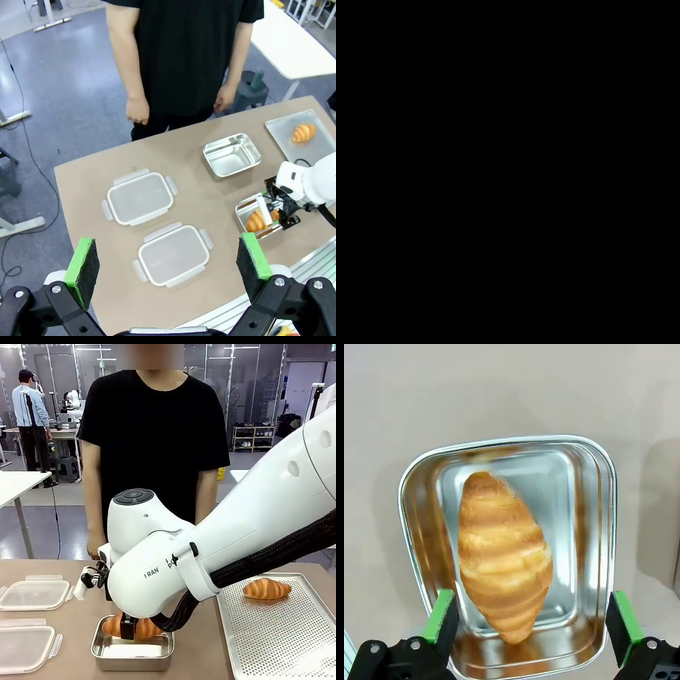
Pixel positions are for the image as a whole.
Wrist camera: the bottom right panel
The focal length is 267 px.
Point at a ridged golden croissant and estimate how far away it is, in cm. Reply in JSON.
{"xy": [504, 568], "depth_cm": 17.3}
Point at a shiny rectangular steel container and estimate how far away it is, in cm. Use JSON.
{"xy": [556, 482], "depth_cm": 20.1}
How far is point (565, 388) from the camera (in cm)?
18.3
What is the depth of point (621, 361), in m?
0.180
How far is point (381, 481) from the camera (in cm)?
18.4
